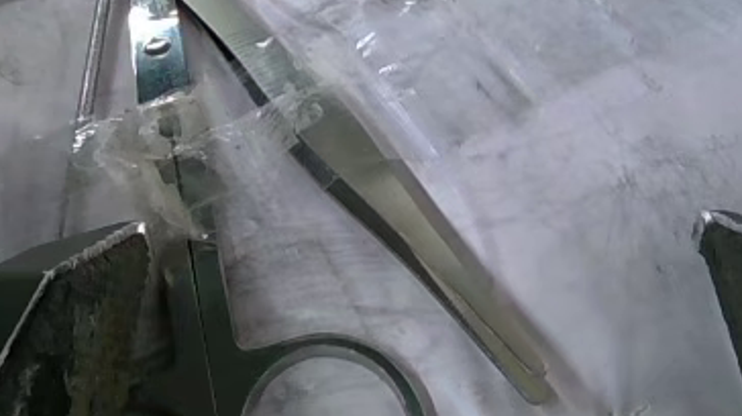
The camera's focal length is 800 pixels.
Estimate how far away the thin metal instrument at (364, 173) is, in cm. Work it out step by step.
Real size ≈ 1.0 cm
Edge pixels: (336, 201), (386, 153)
Size in the image = √((386 - 336)² + (201 - 153)²) = 69 px
Depth = focal length × real size / size in the image = 800 × 1.0 / 69 = 11.6 cm
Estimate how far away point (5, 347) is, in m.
0.066
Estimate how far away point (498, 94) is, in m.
0.121
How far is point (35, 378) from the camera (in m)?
0.069
